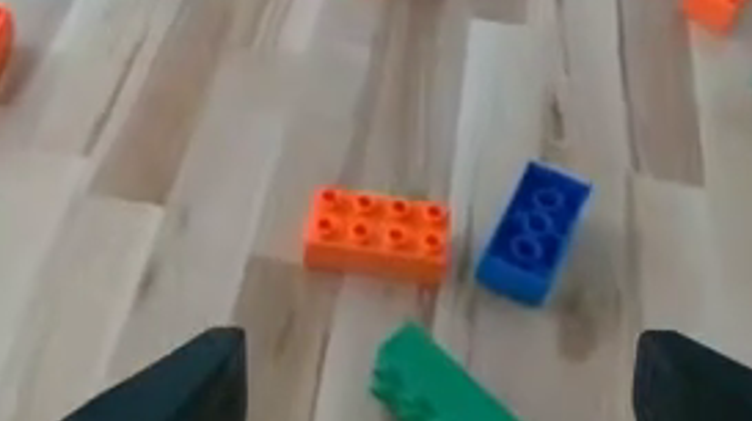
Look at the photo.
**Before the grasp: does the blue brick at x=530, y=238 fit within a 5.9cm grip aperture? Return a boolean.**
True

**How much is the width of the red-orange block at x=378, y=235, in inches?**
1.4in

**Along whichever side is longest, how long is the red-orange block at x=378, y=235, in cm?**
6.3cm

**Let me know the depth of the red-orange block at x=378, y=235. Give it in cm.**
39.6cm

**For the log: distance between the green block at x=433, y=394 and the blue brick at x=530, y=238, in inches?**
3.7in

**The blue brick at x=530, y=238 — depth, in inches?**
15.7in

